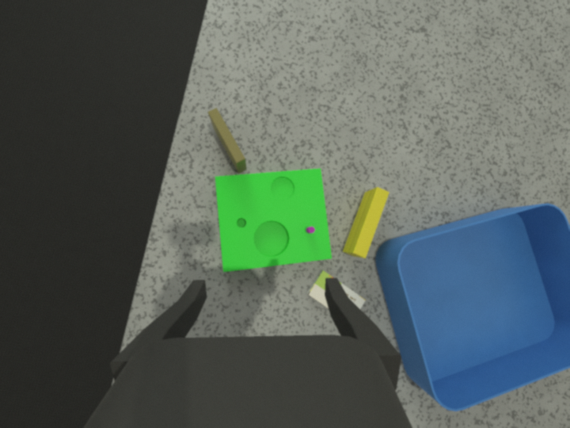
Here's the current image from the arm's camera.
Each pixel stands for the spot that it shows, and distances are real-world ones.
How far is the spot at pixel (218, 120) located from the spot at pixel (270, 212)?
Around 5.5 inches
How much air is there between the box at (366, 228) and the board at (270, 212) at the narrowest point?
Around 0.9 inches
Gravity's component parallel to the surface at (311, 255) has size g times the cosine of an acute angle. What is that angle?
Around 90°
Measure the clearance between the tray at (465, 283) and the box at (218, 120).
Around 9.1 inches
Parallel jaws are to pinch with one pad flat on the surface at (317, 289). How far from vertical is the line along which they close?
Around 1°
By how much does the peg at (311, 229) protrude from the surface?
Around 0.6 inches
